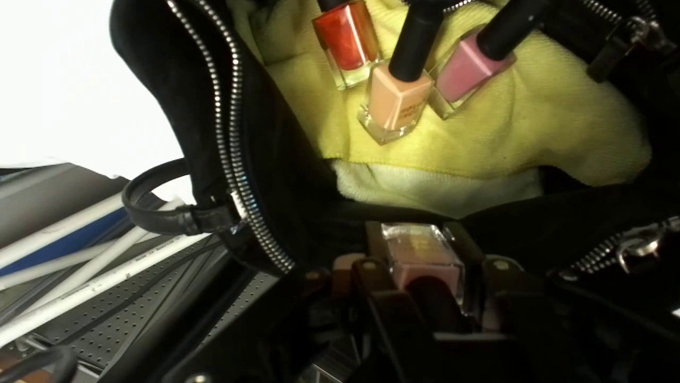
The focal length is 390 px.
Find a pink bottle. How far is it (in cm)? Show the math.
Position in the image: (478, 57)
Edges: (472, 29), (505, 69)
Apparent size = √((505 − 472)² + (69 − 29)²) = 52 px
Real size ≈ 2.6 cm
Distance from the camera = focal length × real size / apparent size = 390 × 2.6 / 52 = 19.5 cm
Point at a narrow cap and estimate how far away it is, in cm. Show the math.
Position in the image: (423, 20)
Edges: (399, 35), (431, 47)
Apparent size = √((431 − 399)² + (47 − 35)²) = 34 px
Real size ≈ 1.7 cm
Distance from the camera = focal length × real size / apparent size = 390 × 1.7 / 34 = 19.5 cm
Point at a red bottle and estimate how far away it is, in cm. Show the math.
Position in the image: (343, 27)
Edges: (322, 48), (373, 28)
Apparent size = √((373 − 322)² + (48 − 28)²) = 55 px
Real size ≈ 3.1 cm
Distance from the camera = focal length × real size / apparent size = 390 × 3.1 / 55 = 22.0 cm
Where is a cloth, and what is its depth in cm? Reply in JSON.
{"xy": [544, 117], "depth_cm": 21.9}
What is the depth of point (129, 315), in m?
0.880
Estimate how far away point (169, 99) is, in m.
0.157
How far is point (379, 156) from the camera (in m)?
0.257
